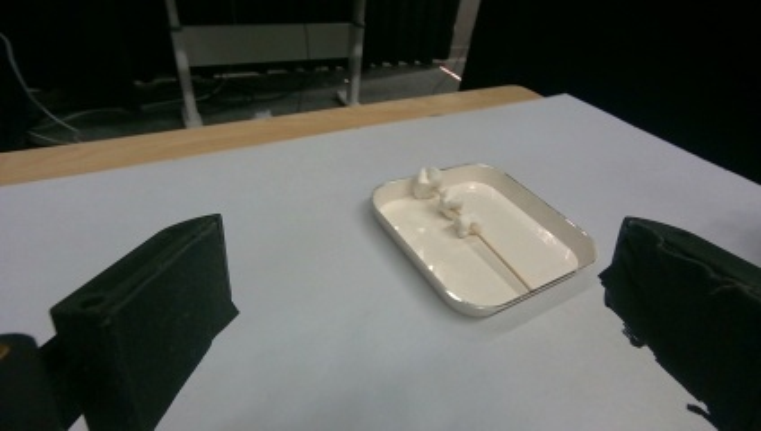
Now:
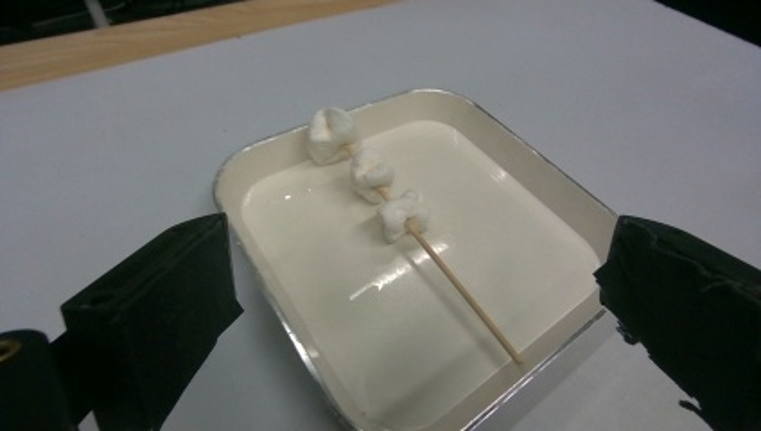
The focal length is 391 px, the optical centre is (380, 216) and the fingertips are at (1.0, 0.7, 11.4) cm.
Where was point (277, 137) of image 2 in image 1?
[399, 180]
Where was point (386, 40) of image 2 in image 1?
[448, 136]
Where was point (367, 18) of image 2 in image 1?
[434, 122]
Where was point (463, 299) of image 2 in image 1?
[504, 264]
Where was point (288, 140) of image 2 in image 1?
[403, 183]
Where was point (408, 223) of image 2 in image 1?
[472, 226]
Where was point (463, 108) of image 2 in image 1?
[500, 177]
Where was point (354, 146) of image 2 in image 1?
[439, 189]
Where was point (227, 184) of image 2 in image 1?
[377, 199]
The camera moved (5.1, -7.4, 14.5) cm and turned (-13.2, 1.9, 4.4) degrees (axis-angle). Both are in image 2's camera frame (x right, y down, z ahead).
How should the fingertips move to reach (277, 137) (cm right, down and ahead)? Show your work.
Same point in image 1: (399, 180)
Lens distortion: small
Without the rotation = (399, 180) rotated by (13.2, -1.9, -4.4) degrees = (380, 85)
Parallax in x = 380 - 277 = 103 px
Pixels from centre = 380 - 380 = 0 px
Depth = (focal length * move right - pixels from centre * move ahead) / parallax = (391 * 5.1 - 0 * 14.5) / 103 = (1994.1 - 0) / 103 = 1994.1 / 103 = 19.4 cm
Right of the camera = (x - centre x) * depth / focal length = (277 - 380) * 19.4 / 391 = -5.1 cm
Down from the camera = (y - centre y) * depth / focal length = (137 - 216) * 19.4 / 391 = -3.9 cm
Offset = (right, down, depth) - fingertips = (-5.1, -3.9, 19.4) - (1.0, 0.7, 11.4) = (-6.1, -4.6, 8.0) cm
Between the fingers? no
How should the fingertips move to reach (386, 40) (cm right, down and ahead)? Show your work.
Same point in image 1: (448, 136)
Lens distortion: small
Without the rotation = (448, 136) rotated by (13.2, -1.9, -4.4) degrees = (429, 31)
Parallax in x = 429 - 386 = 43 px
Pixels from centre = 429 - 380 = 49 px
Depth = (focal length * move right - pixels from centre * move ahead) / parallax = (391 * 5.1 - 49 * 14.5) / 43 = (1994.1 - 710.5) / 43 = 1283.6 / 43 = 29.9 cm
Right of the camera = (x - centre x) * depth / focal length = (386 - 380) * 29.9 / 391 = 0.5 cm
Down from the camera = (y - centre y) * depth / focal length = (40 - 216) * 29.9 / 391 = -13.5 cm
Offset = (right, down, depth) - fingertips = (0.5, -13.5, 29.9) - (1.0, 0.7, 11.4) = (-0.5, -14.2, 18.5) cm
Between the fingers? no
